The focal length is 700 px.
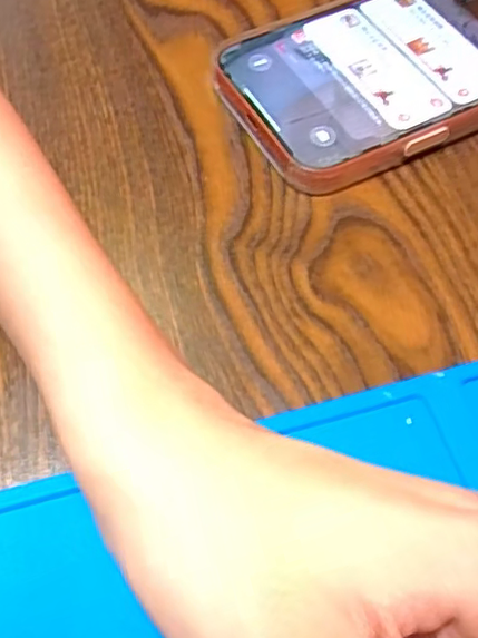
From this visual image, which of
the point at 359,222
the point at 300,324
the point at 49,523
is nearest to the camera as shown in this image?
the point at 49,523

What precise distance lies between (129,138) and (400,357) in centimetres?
13.1

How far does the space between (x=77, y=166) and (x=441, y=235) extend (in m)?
0.134

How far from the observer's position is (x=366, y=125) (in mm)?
259

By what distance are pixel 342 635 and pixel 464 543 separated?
0.028 m

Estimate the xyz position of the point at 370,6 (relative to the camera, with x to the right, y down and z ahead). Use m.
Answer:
(0.055, -0.131, 0.295)

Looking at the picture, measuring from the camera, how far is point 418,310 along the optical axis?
0.761ft

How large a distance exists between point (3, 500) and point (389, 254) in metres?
0.146

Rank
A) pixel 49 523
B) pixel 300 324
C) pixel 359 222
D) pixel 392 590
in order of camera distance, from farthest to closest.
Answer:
pixel 359 222
pixel 300 324
pixel 49 523
pixel 392 590

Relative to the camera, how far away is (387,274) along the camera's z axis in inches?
9.38

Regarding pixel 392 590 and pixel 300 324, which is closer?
pixel 392 590

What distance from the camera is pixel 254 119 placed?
26.6 cm

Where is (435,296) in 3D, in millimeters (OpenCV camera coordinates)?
(65, -7, 235)

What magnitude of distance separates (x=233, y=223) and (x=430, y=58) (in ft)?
0.361

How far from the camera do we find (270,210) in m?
0.251

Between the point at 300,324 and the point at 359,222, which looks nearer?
the point at 300,324

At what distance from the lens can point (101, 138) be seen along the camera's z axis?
0.266 metres

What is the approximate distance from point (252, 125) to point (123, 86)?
0.057 m

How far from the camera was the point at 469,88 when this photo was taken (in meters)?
0.269

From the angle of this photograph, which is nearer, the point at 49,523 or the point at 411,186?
the point at 49,523

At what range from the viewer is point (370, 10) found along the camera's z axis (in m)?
0.295

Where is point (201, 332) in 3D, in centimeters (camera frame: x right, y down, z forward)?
(-1.2, 0.4, 22.3)

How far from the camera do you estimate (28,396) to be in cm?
21.0
